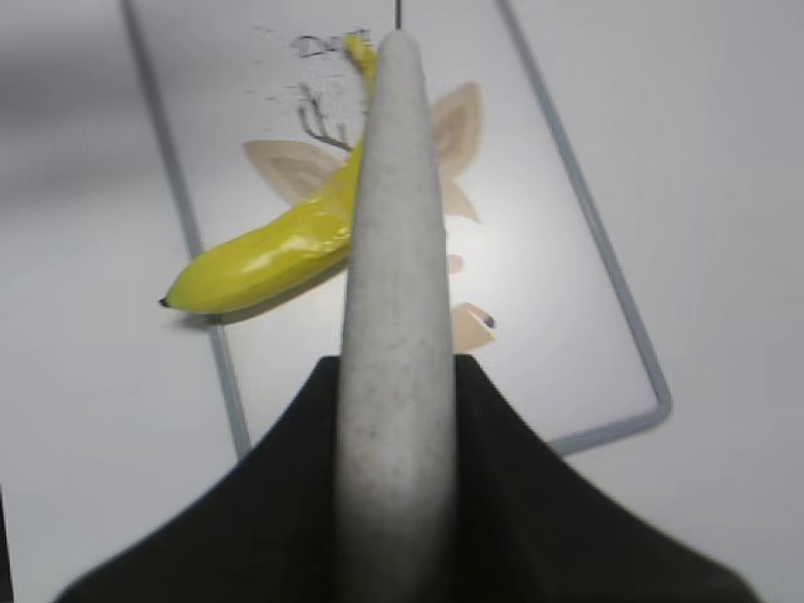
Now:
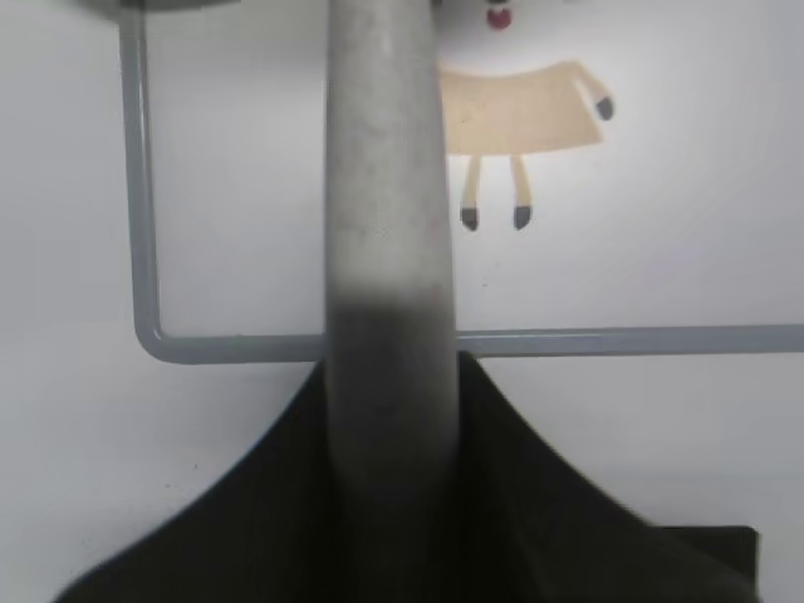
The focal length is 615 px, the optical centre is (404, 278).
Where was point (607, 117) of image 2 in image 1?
[493, 327]
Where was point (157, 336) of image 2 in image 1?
hidden
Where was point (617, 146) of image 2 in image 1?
[503, 340]
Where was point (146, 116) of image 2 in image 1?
[233, 384]
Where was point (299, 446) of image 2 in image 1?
on the gripper
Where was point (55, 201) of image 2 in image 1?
[178, 450]
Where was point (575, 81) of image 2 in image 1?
[471, 311]
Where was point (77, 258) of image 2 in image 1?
[197, 483]
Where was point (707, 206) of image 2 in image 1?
[559, 361]
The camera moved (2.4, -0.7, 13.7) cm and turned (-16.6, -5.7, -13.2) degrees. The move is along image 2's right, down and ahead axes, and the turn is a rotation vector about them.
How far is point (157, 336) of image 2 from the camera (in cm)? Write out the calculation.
In image 1: hidden, so can't triangulate
Estimated depth ≈ 20.2 cm
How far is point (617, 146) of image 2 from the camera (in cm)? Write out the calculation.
In image 1: (503, 340)
Lens distortion: small
With the camera's turn undone = (503, 340) rotated by (16.6, 5.7, 13.2) degrees = (571, 190)
Shift in x = 571 - 617 = -46 px
Pixels from centre = 571 - 404 = 167 px
Depth = (focal length × move right - pixels from centre × move ahead) / shift = (615 × 2.4 - 167 × 13.7) / (-46) = (1476 - 2287.9) / (-46) = -811.9 / (-46) = 17.6 cm
